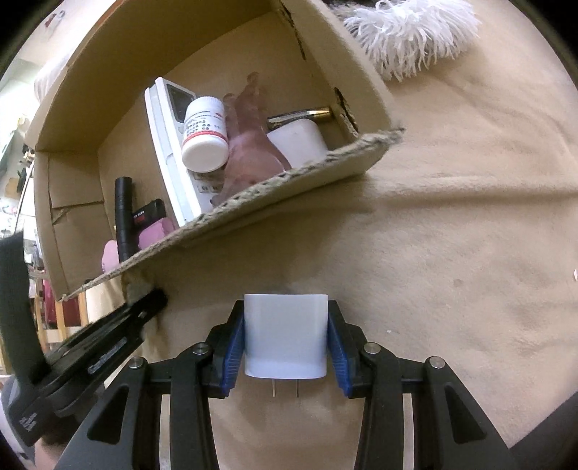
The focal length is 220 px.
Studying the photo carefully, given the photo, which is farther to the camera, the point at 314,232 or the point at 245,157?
the point at 314,232

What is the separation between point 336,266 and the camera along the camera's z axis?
12.0cm

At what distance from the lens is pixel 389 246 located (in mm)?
110

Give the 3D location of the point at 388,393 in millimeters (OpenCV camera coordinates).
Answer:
(31, 43, 52)

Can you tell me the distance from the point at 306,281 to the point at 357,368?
65 millimetres

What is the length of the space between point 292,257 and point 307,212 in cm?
2.8

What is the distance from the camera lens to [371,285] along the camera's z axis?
11.1cm

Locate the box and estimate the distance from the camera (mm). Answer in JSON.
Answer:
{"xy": [296, 173], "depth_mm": 47}

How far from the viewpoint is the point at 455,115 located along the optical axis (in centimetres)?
9.6

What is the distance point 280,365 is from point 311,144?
117 mm

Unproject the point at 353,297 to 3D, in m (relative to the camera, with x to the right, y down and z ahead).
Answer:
(0.036, 0.025, 0.114)

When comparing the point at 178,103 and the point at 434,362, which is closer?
the point at 434,362

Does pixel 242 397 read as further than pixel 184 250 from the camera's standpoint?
No

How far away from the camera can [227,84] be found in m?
0.13

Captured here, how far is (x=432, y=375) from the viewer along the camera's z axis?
0.06 metres

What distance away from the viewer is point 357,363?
68 mm

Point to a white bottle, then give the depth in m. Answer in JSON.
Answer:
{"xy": [205, 134], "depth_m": 0.097}

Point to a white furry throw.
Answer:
(412,32)

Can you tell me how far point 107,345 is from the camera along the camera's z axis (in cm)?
8.8

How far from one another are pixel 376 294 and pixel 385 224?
3.8 cm

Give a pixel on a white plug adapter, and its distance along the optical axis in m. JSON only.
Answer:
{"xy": [285, 336], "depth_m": 0.099}
